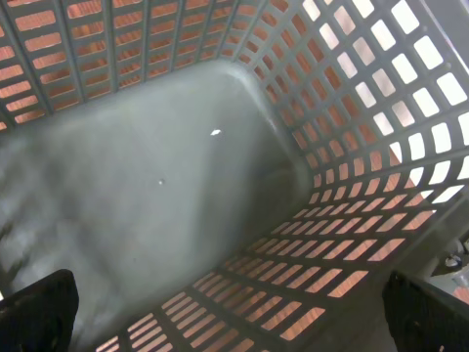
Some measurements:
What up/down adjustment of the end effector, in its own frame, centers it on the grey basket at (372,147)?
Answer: Down by 43 mm
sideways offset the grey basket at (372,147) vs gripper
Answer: Right by 148 mm
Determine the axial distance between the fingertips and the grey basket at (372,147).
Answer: 233 mm
